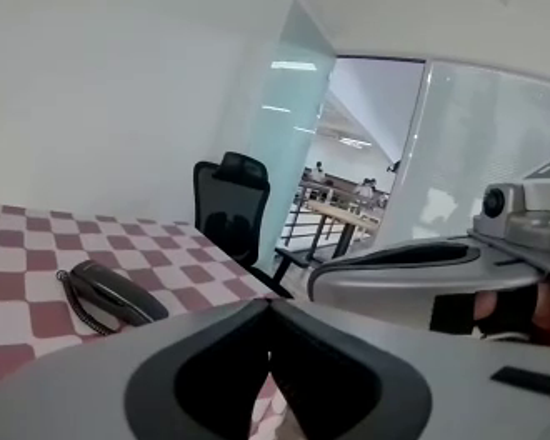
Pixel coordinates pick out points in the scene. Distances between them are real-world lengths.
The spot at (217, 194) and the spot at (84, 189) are 0.71 m apart.
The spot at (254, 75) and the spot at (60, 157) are 1.31 m apart.
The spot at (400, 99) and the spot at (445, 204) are 1.13 m apart.
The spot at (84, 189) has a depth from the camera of 1.08 m.
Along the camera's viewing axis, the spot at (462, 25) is 1.44 m out.
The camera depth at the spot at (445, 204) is 1.75 m.
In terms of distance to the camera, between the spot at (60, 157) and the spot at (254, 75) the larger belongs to the spot at (254, 75).
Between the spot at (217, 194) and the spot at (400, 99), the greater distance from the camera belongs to the spot at (400, 99).
